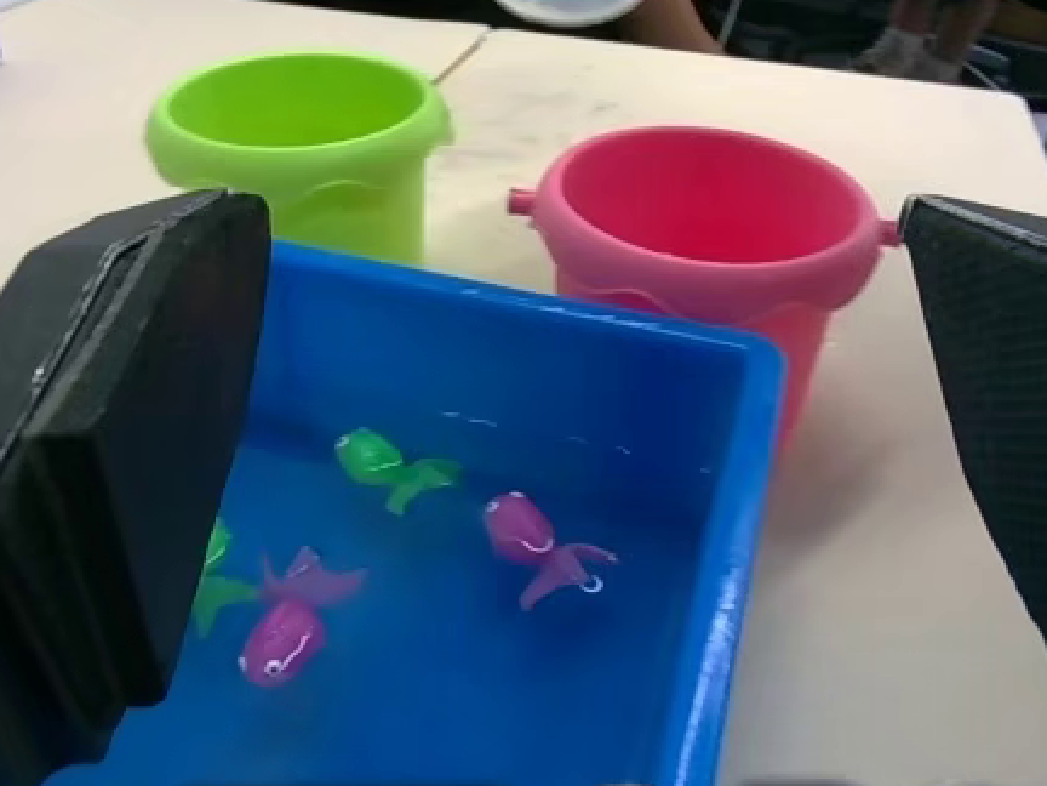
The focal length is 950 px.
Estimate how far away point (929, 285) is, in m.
0.096
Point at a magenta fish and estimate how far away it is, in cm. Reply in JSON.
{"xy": [284, 639], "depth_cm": 25.1}
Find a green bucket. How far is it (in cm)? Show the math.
Pixel: (333, 188)
Endpoints: (153, 109), (423, 169)
Span in pixels = √((423 − 153)² + (169 − 109)²) = 277 px
Actual span ≈ 10.5 cm
Distance = focal length × actual span / span in pixels = 950 × 10.5 / 277 = 36.0 cm
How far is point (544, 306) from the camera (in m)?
0.271
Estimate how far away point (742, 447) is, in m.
0.233
